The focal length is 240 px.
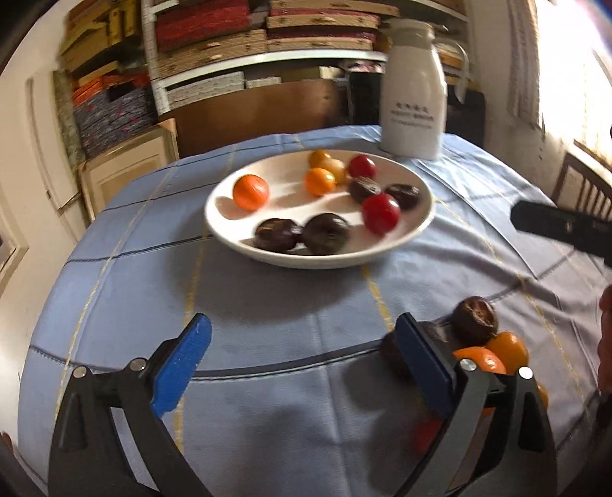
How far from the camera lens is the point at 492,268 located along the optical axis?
17.8cm

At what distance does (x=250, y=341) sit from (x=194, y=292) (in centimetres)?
7.7

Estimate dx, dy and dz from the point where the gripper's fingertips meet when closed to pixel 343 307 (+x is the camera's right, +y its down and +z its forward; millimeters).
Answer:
(31, 7, 43)

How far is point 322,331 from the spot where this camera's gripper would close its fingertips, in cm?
3.9

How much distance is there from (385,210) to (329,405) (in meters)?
0.162

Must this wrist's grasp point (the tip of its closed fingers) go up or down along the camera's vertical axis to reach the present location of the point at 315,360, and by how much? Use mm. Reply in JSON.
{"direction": "down", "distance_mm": 37}

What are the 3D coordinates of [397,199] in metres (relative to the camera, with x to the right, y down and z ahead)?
(0.104, -0.057, 0.238)

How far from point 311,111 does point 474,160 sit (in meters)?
0.858

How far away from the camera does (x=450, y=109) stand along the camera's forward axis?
1.143 metres

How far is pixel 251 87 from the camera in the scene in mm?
917

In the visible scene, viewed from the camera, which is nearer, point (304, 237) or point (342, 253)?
point (304, 237)

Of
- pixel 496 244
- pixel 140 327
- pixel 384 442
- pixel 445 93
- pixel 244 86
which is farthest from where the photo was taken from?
pixel 244 86

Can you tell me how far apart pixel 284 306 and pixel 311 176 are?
0.162 meters

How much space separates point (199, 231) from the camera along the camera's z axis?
26.9cm

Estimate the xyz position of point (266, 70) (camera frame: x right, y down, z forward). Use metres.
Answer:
(-0.182, -0.910, 0.913)

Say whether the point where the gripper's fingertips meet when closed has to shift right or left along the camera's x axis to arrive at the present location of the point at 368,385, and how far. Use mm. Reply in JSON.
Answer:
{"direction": "right", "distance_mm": 41}

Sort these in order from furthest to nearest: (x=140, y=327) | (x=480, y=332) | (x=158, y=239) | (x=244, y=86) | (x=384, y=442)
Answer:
(x=244, y=86), (x=158, y=239), (x=140, y=327), (x=480, y=332), (x=384, y=442)

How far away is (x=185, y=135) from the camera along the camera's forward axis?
939 mm

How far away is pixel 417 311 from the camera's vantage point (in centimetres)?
16.1

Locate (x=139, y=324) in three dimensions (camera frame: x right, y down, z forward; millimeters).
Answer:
(-150, 67, 170)

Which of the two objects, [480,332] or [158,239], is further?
[158,239]

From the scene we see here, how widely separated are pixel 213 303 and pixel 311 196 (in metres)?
0.177

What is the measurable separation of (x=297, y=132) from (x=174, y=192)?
0.857m

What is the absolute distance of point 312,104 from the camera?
0.988 metres

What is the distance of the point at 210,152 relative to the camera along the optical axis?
0.534 m

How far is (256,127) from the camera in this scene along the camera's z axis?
3.291 ft
